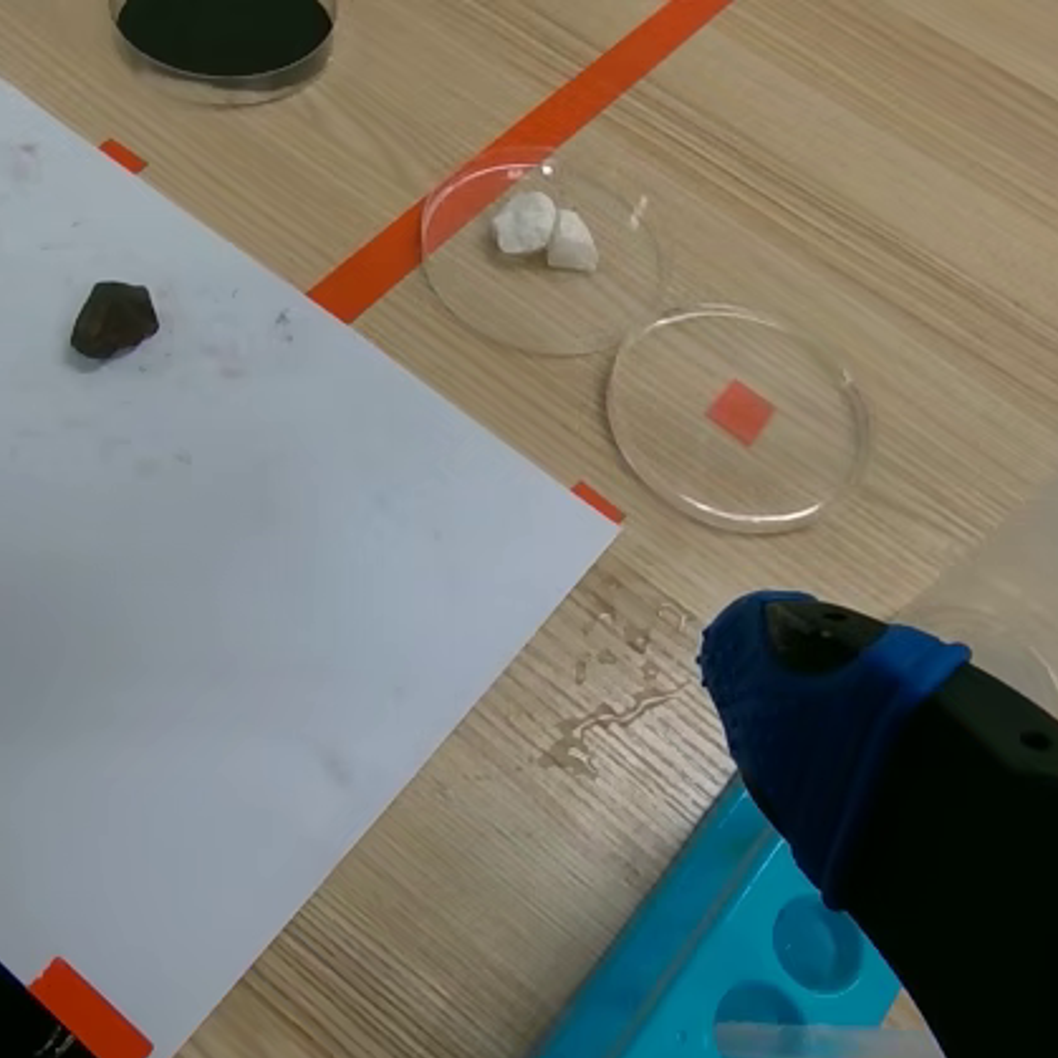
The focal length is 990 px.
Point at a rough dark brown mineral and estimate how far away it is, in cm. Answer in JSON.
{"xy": [119, 314], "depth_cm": 32.0}
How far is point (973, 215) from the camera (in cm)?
40.1
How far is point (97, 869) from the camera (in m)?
0.26
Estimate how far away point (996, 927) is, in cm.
7.7
